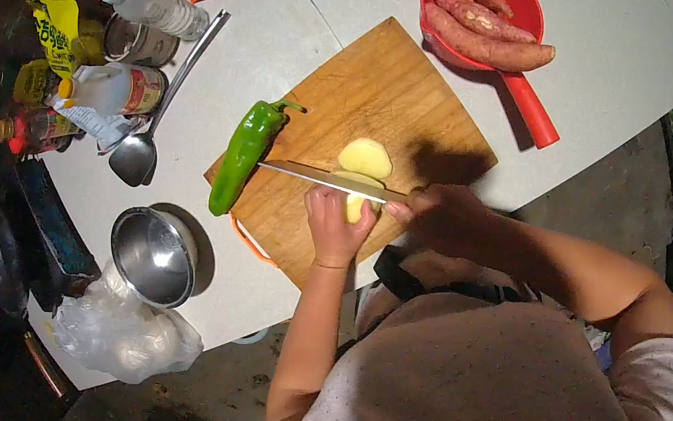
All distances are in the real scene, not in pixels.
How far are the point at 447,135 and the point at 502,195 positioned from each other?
5.60 inches

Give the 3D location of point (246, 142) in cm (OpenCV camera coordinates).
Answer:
(-12.9, -9.8, 43.3)

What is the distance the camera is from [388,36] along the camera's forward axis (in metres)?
0.410

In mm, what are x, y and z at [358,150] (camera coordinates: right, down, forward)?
(31, -86, 445)

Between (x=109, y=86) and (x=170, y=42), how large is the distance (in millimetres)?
136

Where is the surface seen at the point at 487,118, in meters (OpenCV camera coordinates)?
(0.238, -0.148, 0.444)

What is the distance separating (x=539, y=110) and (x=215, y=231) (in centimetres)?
54.5

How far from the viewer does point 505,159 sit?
45.2cm

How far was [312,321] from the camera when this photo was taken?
1.280 ft

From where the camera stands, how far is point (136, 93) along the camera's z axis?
39.8cm

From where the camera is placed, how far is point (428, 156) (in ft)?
1.485

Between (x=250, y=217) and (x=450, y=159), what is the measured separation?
0.332 m

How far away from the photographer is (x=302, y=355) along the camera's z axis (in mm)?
363

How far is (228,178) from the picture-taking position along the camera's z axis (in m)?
0.460

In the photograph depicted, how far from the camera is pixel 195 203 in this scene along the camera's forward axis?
0.526m

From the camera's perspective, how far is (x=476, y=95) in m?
0.442

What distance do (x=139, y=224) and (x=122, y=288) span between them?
0.135 meters

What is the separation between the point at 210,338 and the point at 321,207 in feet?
1.443
